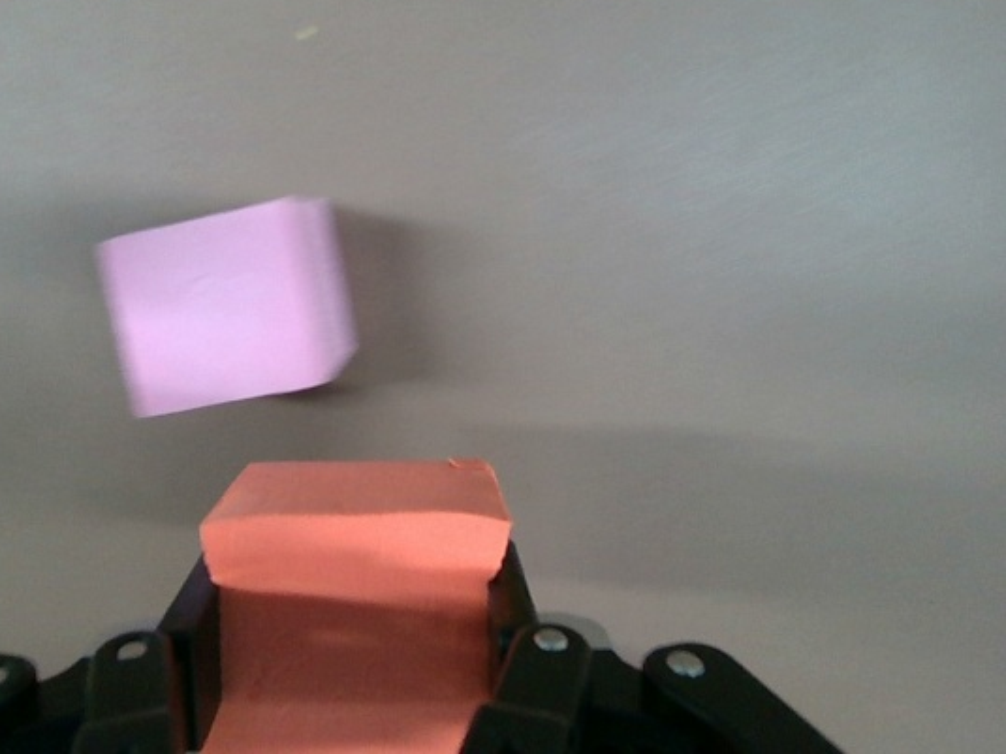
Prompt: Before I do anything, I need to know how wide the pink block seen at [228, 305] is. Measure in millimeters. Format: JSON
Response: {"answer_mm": 59}

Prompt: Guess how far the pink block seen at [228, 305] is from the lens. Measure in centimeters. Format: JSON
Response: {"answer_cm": 22.8}

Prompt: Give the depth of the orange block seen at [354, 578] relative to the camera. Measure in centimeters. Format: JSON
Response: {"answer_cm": 12.8}

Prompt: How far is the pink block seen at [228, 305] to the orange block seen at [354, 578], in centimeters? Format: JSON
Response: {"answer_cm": 12.0}

